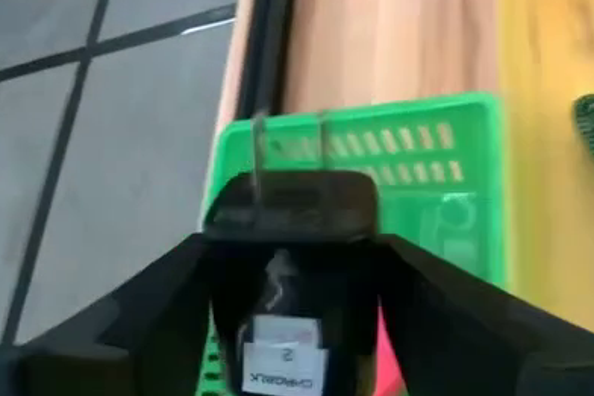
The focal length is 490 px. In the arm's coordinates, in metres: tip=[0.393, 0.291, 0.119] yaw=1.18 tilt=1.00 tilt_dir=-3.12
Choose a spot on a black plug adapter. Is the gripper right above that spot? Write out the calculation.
Black plug adapter: at (287, 222)
Where the gripper would land: (298, 257)
Error right in the image ~ 0.008 m, ignoring height (the point only appears left of the landing spot because of the viewpoint)
Error up in the image ~ -0.001 m
Image right, in the arm's axes = (cos(yaw), sin(yaw)) = (cos(1.18), sin(1.18)) = (0.381, 0.925)
Image up, in the arm's axes = (-sin(yaw), cos(yaw)) = (-0.925, 0.381)
Move = error right * image right + error up * image up = 0.008 * (0.381, 0.925) + (-0.001) * (-0.925, 0.381) = (0.004, 0.007) m
Target = tip + move = (0.393, 0.291) + (0.004, 0.007) = (0.397, 0.298) m
Length of the move = sqrt(0.004**2 + 0.007**2) = 0.008 m
Lined up (within 0.02 m)? 0.008 < 0.02, so yes
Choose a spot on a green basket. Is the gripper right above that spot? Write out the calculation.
Green basket: at (373, 154)
Where the gripper would land: (298, 257)
Error right in the image ~ -0.003 m
Error up in the image ~ 0.071 m
Image right, in the arm's axes = (cos(yaw), sin(yaw)) = (cos(1.18), sin(1.18)) = (0.381, 0.925)
Image up, in the arm's axes = (-sin(yaw), cos(yaw)) = (-0.925, 0.381)
Move = error right * image right + error up * image up = -0.003 * (0.381, 0.925) + 0.071 * (-0.925, 0.381) = (-0.067, 0.024) m
Target = tip + move = (0.393, 0.291) + (-0.067, 0.024) = (0.326, 0.315) m
Length of the move = sqrt((-0.067)**2 + 0.024**2) = 0.071 m
Lined up (within 0.02 m)? 0.071 >= 0.02, so no
